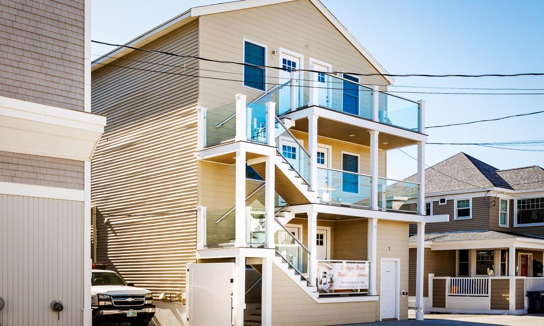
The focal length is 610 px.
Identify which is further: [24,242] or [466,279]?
[466,279]

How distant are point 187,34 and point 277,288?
867 centimetres

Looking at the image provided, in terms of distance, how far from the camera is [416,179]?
1432 inches

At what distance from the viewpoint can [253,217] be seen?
17.6 metres

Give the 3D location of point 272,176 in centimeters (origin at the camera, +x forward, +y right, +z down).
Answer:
(1806, 1, 41)

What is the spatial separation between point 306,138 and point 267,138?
4.44 m

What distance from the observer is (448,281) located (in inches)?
1156

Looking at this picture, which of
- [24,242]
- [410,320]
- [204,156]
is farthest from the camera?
[410,320]

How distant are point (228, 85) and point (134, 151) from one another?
444 centimetres

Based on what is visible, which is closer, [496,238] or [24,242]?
[24,242]

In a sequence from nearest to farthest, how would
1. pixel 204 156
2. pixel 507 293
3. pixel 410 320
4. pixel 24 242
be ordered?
pixel 24 242 → pixel 204 156 → pixel 410 320 → pixel 507 293

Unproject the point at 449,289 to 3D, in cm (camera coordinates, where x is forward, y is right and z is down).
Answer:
(2927, 846, 605)

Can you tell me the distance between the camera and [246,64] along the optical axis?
64.1ft

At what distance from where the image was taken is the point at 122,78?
22953mm

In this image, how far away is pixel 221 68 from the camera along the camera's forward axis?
2006cm

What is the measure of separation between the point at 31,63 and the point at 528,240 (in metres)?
23.5

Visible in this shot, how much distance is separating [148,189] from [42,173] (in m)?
8.17

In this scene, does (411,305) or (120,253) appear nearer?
(120,253)

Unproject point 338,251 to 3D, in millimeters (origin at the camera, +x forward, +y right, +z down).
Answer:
(23047, 2516, 3351)

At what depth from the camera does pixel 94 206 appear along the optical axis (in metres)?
23.3

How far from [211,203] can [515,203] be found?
20.2m

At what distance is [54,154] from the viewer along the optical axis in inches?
508

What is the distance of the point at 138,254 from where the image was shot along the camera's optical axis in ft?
68.8
